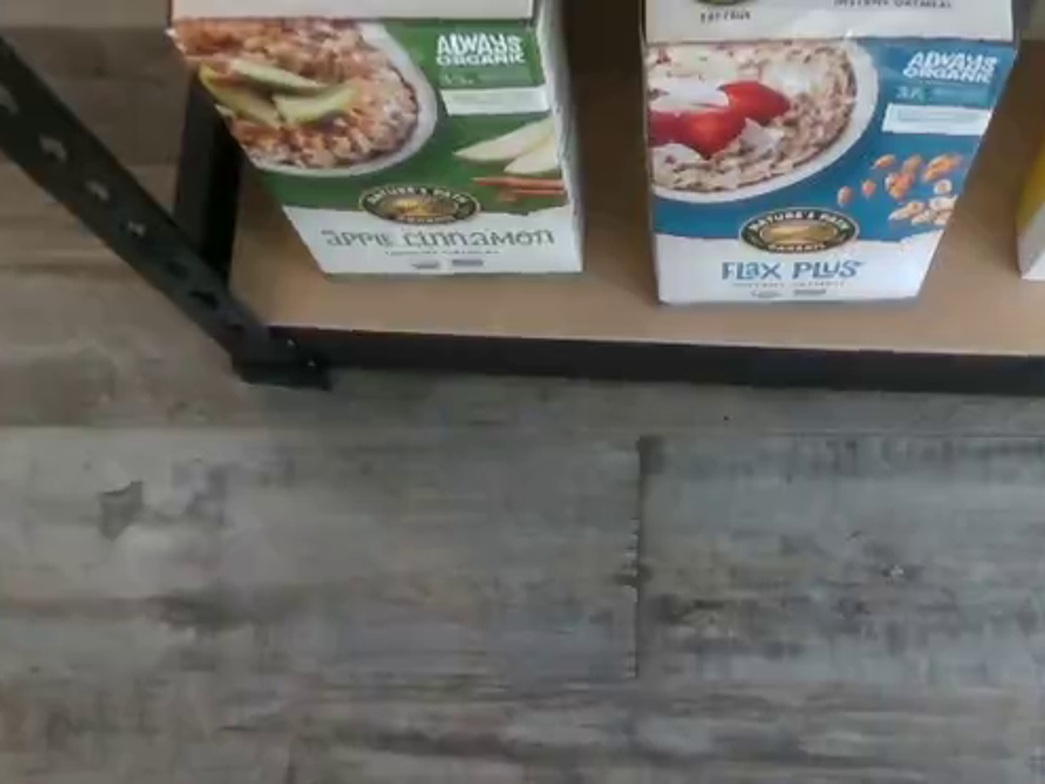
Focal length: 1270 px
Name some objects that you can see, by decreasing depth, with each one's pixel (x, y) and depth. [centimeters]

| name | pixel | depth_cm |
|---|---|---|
| blue oatmeal box | [782, 170] | 49.4 |
| green oatmeal box | [397, 138] | 48.8 |

